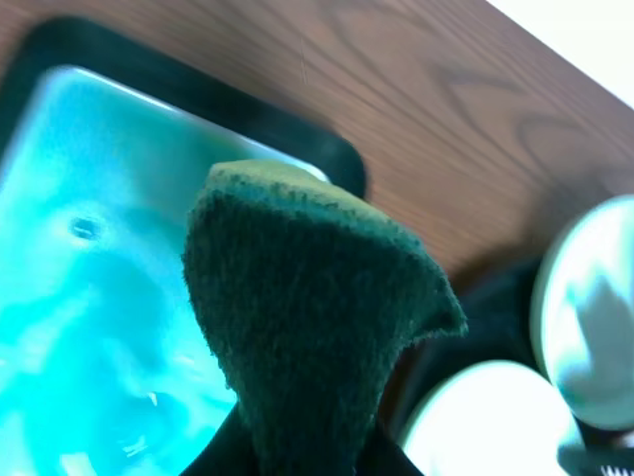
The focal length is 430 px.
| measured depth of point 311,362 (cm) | 6.7 |
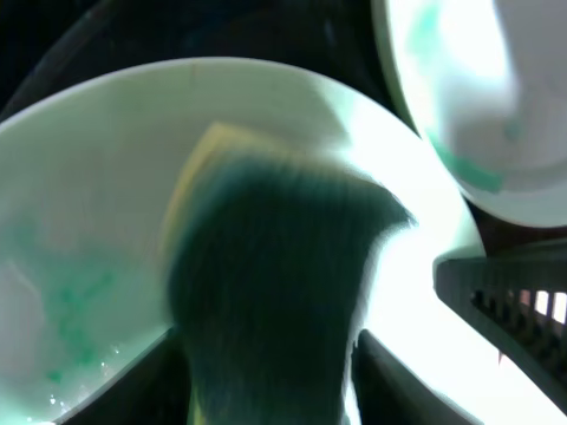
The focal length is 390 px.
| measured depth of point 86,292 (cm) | 9.7 |
